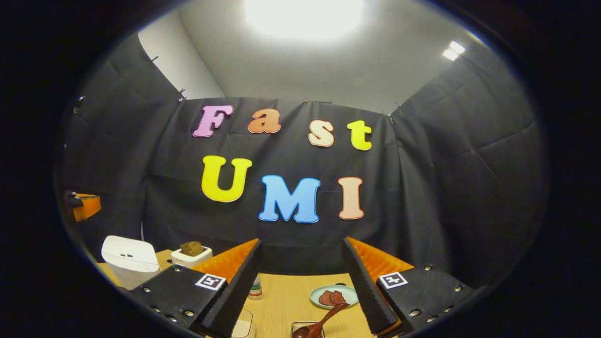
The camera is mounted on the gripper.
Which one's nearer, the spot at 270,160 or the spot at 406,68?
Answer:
The spot at 270,160
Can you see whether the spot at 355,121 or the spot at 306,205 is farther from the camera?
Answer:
The spot at 355,121
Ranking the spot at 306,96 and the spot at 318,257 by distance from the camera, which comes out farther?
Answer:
The spot at 306,96
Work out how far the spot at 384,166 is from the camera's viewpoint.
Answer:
About 107.7 cm
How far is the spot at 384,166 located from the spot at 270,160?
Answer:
About 80.3 cm
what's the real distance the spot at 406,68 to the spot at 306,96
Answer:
About 177.0 cm
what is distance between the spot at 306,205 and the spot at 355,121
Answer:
About 82.3 cm
